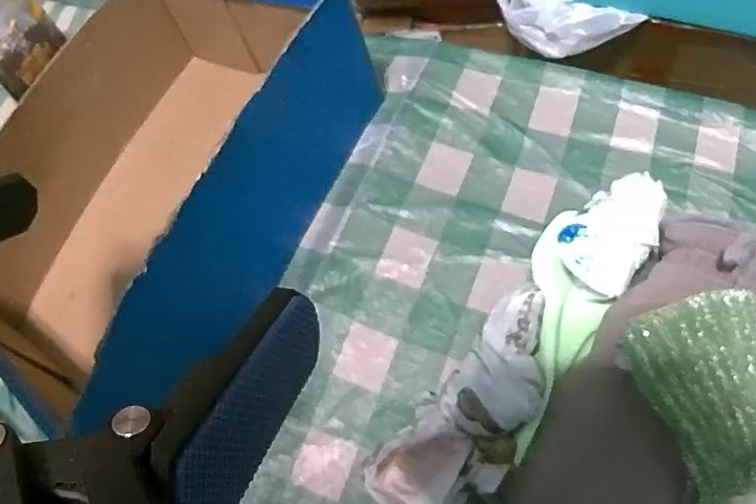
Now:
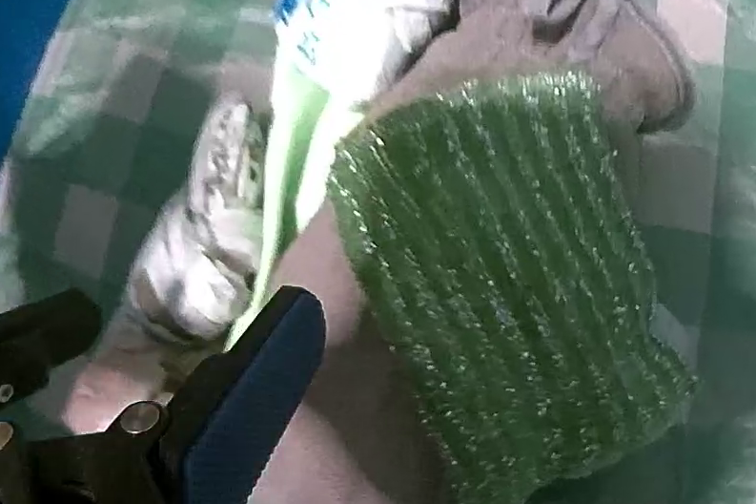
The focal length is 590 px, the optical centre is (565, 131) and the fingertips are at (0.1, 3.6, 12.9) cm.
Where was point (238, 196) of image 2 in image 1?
[526, 346]
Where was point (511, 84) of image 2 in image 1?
[718, 295]
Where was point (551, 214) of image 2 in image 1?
[739, 361]
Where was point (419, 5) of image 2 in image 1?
[649, 243]
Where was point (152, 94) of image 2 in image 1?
[425, 269]
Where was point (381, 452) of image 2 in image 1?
[643, 486]
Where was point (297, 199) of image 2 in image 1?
[560, 349]
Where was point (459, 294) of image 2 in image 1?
[699, 397]
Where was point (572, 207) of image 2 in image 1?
[748, 358]
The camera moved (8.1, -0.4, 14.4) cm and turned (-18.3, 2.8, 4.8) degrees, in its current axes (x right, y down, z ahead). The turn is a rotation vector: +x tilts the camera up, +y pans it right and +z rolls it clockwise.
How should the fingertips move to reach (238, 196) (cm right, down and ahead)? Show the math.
Same point in image 1: (526, 346)
Lens distortion: too large to triangulate
Estimated depth ~ 17.6 cm
Right of the camera ~ -11.0 cm
Down from the camera ~ 2.2 cm
From the fingertips = (right, down, depth) - fingertips = (-11.0, 2.2, 17.6) - (0.1, 3.6, 12.9) = (-11.1, -1.4, 4.7) cm
Is that point where the fingertips would close? no
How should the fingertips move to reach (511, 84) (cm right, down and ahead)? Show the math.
Same point in image 1: (718, 295)
Lens distortion: too large to triangulate
Estimated depth ~ 15.3 cm
Right of the camera = (x - centre x) * depth / focal length = (511 - 565) * 15.3 / 590 = -1.4 cm
Down from the camera = (y - centre y) * depth / focal length = (84 - 131) * 15.3 / 590 = -1.2 cm
From the fingertips = (right, down, depth) - fingertips = (-1.4, -1.2, 15.3) - (0.1, 3.6, 12.9) = (-1.5, -4.8, 2.4) cm
Is that point where the fingertips would close? no
